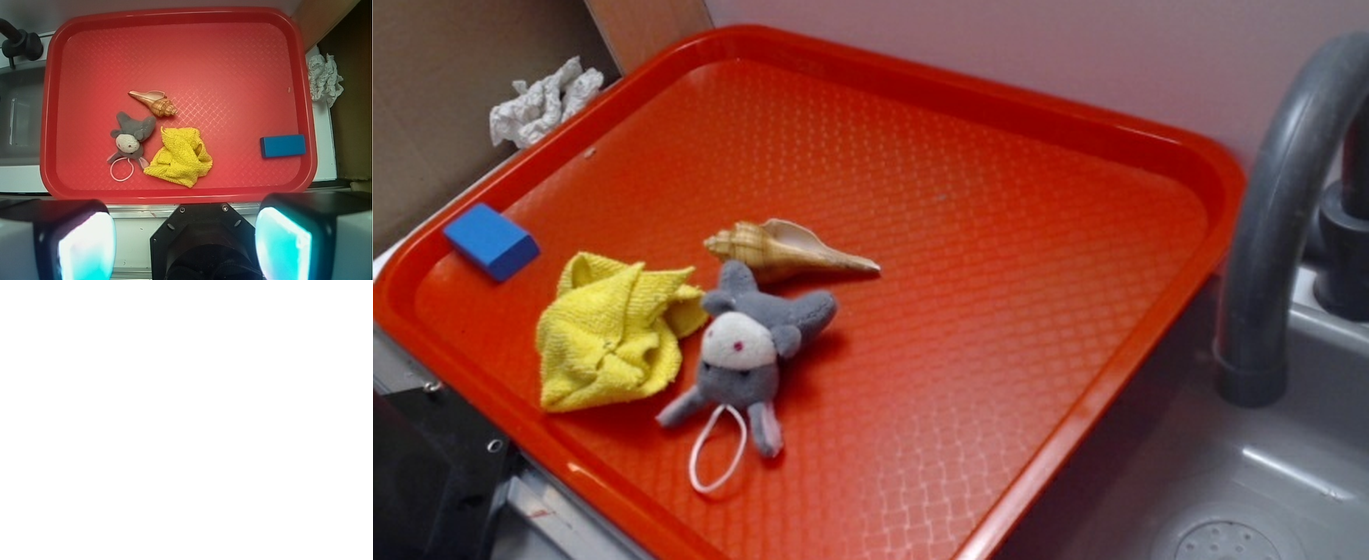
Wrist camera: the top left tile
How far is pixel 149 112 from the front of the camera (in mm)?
289

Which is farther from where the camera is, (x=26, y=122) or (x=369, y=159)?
(x=26, y=122)

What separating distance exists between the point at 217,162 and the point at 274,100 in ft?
0.414

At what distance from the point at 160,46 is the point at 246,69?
0.138 m

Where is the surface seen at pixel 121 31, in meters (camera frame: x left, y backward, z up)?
(0.090, -0.303, 0.181)

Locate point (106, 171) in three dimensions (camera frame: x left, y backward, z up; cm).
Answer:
(10.4, -28.3, -4.2)

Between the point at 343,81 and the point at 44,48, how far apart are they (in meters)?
0.486

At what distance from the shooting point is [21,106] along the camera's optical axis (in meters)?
0.306

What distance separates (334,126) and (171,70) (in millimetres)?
269

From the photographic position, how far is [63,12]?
0.280 meters

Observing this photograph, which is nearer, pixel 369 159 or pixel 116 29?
pixel 369 159

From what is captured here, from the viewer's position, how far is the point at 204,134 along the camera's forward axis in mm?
282

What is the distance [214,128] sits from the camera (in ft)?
0.925

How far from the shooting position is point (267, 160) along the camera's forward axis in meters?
0.275

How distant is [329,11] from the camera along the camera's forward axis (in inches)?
8.80

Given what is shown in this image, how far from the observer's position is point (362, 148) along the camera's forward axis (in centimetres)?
23.9

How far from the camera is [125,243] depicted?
0.277 meters

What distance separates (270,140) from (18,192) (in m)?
0.403

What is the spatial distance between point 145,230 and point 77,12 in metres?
0.352

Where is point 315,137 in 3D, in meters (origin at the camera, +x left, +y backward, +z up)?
(-0.215, -0.287, 0.008)
